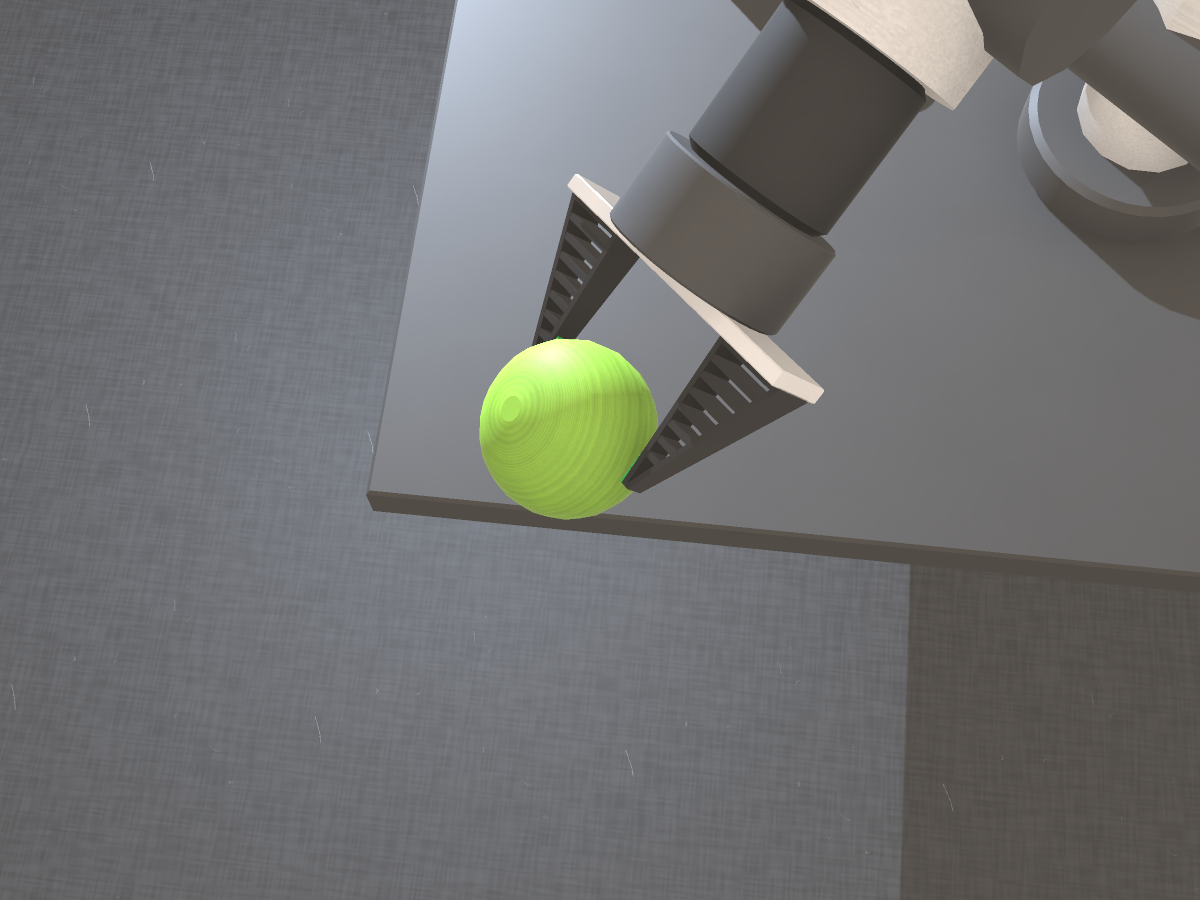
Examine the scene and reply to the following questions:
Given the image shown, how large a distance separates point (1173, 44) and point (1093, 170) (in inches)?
4.07

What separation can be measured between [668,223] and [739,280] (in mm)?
29

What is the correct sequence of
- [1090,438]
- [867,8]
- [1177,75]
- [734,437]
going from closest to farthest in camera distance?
[867,8] → [734,437] → [1177,75] → [1090,438]

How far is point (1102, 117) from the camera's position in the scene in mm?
817

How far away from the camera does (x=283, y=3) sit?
210.2 centimetres

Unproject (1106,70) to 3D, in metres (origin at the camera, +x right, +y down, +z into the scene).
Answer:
(0.265, -0.199, 0.770)

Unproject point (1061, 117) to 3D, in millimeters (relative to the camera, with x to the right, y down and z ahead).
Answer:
(266, -191, 845)

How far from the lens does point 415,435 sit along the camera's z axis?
81.2 centimetres

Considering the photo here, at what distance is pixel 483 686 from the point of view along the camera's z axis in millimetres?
1722

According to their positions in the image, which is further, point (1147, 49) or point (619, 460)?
point (1147, 49)

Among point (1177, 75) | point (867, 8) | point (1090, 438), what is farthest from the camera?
point (1090, 438)

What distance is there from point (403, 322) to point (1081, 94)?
0.413m

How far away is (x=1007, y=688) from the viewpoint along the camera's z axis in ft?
5.623

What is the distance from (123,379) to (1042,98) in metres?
1.350

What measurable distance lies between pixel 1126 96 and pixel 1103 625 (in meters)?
1.094

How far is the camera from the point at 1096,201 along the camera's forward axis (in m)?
0.828

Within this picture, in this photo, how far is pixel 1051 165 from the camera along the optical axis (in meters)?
0.837

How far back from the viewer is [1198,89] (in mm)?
738

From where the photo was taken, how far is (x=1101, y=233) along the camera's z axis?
849 millimetres

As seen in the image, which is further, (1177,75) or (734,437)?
(1177,75)

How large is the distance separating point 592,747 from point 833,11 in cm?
134.2

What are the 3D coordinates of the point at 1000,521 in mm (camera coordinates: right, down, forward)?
(215, 38, 789)
